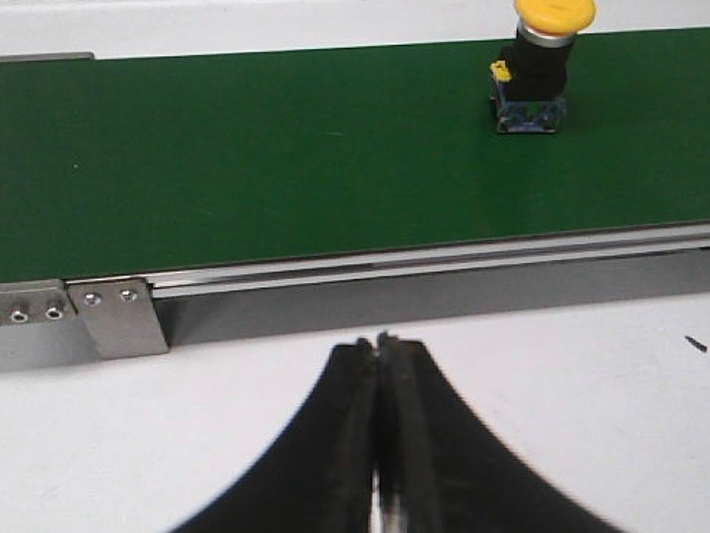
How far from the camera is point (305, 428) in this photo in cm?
9.1

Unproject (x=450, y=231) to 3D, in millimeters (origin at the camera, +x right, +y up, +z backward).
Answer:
(47, 17, -341)

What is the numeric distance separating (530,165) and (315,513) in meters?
0.322

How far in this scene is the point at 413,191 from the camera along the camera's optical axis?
0.355 metres

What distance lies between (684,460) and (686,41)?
0.823 ft

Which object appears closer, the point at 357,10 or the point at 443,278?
the point at 443,278

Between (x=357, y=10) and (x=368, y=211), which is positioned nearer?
(x=368, y=211)

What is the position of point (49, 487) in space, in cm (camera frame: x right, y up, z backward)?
(-14.0, -10.1, -33.9)

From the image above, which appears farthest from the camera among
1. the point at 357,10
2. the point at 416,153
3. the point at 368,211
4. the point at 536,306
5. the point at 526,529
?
the point at 357,10

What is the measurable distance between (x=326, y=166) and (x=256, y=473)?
0.294 metres

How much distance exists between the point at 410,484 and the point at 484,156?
12.14 inches

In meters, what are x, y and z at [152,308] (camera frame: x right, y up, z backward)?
(-0.096, -0.020, -0.340)

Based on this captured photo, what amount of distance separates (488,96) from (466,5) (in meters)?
0.203

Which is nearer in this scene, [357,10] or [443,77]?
[443,77]

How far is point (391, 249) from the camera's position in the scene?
33.5 centimetres

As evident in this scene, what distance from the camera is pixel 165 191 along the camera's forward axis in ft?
1.152

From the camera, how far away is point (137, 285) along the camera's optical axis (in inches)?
12.79

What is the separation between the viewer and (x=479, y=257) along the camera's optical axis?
0.346m

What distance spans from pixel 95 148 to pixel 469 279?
217 millimetres

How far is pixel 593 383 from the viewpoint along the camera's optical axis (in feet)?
1.243

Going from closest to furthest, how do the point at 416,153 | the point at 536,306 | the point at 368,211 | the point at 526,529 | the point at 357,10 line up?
the point at 526,529, the point at 368,211, the point at 416,153, the point at 536,306, the point at 357,10

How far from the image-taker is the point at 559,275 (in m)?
0.419

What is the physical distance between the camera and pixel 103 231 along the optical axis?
0.335 metres
